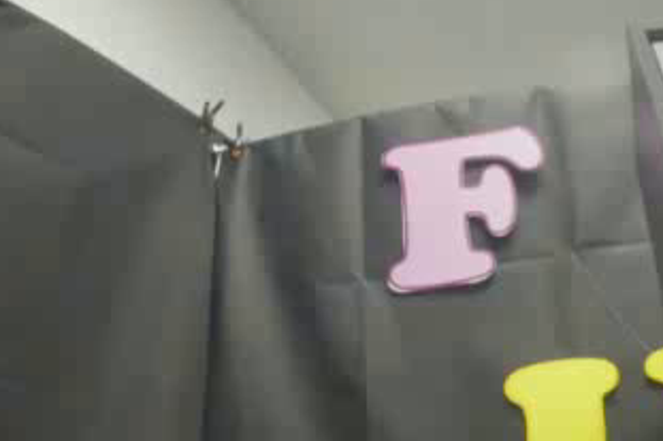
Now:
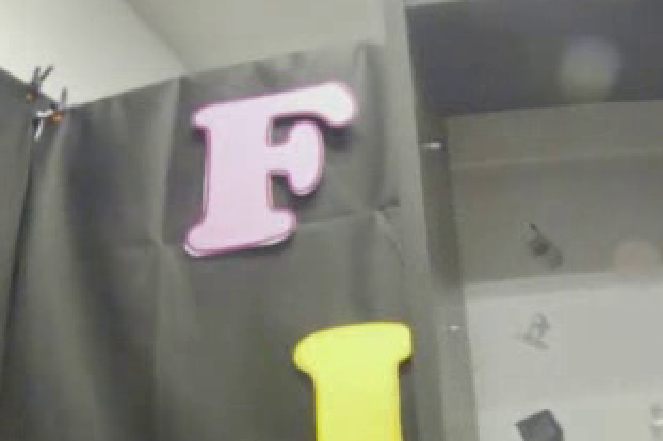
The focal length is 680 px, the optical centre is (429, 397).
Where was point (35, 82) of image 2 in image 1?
[206, 116]
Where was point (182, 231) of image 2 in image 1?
[383, 268]
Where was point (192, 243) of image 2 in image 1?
[395, 280]
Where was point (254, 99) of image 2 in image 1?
[442, 141]
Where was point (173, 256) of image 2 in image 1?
[376, 292]
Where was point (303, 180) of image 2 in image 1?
[500, 221]
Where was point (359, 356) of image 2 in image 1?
[568, 390]
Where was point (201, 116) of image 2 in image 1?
[390, 156]
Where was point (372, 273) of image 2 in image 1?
[572, 312]
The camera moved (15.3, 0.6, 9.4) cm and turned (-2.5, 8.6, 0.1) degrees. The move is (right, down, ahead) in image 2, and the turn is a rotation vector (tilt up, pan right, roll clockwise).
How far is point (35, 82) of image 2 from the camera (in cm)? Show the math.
In image 1: (206, 116)
Lens distortion: too large to triangulate
Depth by eye ≈ 115.5 cm
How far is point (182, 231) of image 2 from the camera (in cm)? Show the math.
In image 1: (383, 268)
Lens distortion: too large to triangulate
Depth by eye ≈ 104.3 cm
